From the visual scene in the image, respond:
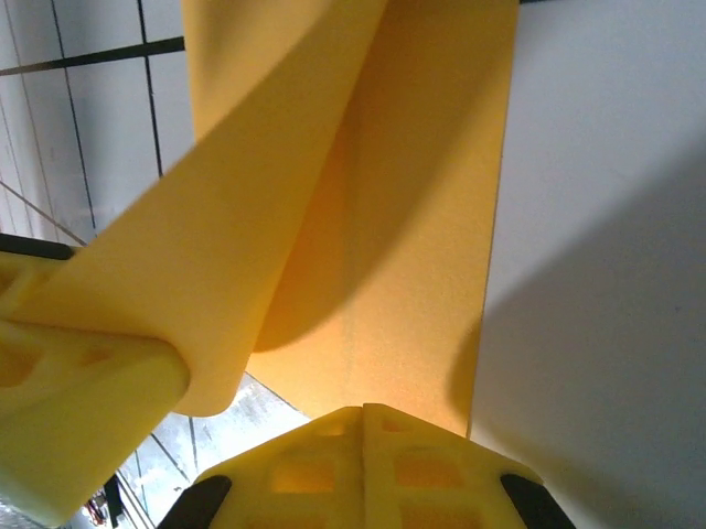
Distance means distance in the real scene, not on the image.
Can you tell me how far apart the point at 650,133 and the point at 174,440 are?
24.1 cm

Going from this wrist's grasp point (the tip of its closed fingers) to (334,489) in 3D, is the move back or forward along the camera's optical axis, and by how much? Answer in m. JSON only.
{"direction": "back", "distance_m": 0.032}

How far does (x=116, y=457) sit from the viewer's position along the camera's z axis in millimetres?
89

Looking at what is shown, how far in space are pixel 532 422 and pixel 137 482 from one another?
334mm

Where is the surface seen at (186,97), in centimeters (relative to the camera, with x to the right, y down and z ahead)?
(-5.1, -5.3, 13.3)

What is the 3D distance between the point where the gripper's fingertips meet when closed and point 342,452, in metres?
0.024

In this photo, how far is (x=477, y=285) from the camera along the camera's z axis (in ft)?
0.252

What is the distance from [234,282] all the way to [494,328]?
0.169 ft

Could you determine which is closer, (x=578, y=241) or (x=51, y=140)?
(x=578, y=241)

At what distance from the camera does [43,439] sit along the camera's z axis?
0.077m

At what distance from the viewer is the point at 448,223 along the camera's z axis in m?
0.078

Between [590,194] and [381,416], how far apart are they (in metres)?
0.053

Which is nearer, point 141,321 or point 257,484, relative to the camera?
point 257,484

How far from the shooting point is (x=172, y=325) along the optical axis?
3.48 inches

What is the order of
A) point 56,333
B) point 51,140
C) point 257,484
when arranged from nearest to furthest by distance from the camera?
point 257,484 → point 56,333 → point 51,140

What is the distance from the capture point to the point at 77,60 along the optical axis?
0.645 ft

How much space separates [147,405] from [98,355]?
0.015 metres

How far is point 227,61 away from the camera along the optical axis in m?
0.113

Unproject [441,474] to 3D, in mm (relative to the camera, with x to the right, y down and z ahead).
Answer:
(15, 33, 70)

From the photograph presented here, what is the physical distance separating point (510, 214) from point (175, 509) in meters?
0.064

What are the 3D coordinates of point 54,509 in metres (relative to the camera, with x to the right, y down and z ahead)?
(-0.058, 0.047, 0.084)

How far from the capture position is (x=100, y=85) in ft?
0.601

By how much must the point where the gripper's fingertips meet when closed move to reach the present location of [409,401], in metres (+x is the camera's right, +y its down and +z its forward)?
(0.010, -0.005, 0.002)

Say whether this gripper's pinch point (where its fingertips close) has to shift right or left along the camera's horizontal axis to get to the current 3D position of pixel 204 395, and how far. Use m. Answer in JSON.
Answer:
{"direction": "left", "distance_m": 0.038}

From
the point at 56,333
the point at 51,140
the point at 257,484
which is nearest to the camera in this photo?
the point at 257,484

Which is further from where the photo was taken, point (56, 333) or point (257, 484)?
point (56, 333)

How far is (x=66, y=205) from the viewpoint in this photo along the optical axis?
27.4 centimetres
